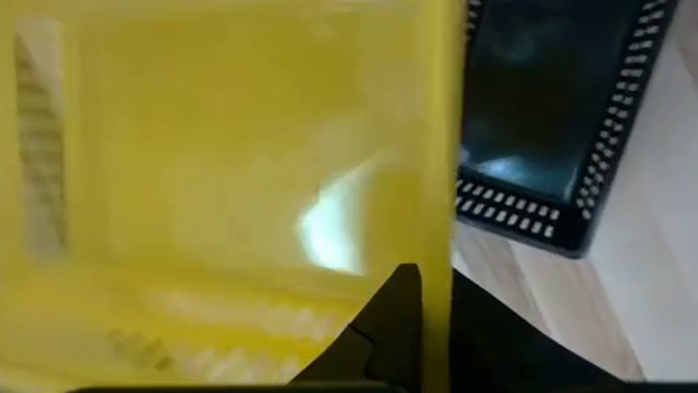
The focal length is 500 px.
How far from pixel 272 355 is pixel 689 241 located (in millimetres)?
251

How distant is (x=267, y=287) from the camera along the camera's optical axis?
0.179 meters

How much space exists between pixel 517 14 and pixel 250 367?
0.249 m

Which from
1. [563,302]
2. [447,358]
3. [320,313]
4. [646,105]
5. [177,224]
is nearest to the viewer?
[447,358]

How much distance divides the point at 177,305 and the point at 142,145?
63 millimetres

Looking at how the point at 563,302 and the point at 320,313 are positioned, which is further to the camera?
the point at 563,302

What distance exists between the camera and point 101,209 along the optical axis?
0.202m

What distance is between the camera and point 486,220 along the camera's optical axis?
0.284m

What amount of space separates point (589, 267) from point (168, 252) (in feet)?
0.800

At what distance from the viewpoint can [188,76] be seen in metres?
0.184

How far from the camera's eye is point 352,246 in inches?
6.58

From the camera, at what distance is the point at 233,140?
0.592 feet

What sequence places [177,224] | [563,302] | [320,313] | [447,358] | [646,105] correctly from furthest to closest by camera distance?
1. [563,302]
2. [646,105]
3. [177,224]
4. [320,313]
5. [447,358]

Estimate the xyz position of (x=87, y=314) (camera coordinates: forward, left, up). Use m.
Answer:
(0.174, 0.090, -0.041)

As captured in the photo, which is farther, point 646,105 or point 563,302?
point 563,302

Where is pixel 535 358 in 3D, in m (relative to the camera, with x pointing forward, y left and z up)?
(0.063, -0.024, -0.021)

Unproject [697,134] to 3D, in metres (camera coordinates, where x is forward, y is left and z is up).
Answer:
(0.258, -0.191, 0.034)

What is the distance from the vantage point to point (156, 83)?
0.618 ft

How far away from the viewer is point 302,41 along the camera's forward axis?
6.60 inches

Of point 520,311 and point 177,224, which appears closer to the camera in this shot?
point 177,224

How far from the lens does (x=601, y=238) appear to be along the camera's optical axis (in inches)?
11.47

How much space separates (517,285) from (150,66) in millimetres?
253

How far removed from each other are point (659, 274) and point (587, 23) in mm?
153
